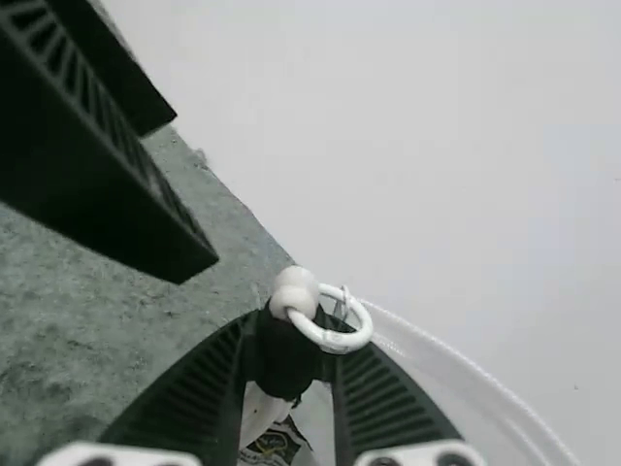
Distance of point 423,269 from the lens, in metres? 0.453 metres
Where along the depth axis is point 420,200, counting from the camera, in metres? 0.450 metres
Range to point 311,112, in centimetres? 49.6 centimetres
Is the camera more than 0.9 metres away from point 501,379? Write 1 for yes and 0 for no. 0
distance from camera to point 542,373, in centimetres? 40.6 centimetres
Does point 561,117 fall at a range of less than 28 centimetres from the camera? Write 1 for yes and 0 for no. 0
